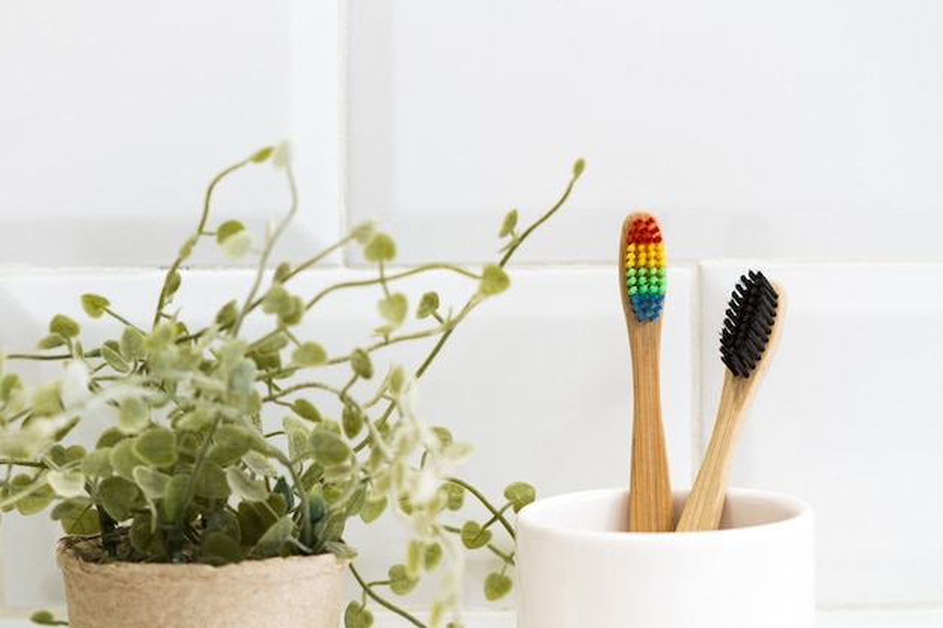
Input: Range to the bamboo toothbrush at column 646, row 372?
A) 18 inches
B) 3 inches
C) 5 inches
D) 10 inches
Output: A
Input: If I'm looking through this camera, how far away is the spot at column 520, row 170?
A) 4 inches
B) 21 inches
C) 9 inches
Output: B
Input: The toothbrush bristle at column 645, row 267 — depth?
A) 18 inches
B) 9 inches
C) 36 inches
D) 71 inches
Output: A
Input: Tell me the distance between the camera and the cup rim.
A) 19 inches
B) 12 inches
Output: A
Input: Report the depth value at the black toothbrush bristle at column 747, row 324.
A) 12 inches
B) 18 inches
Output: B
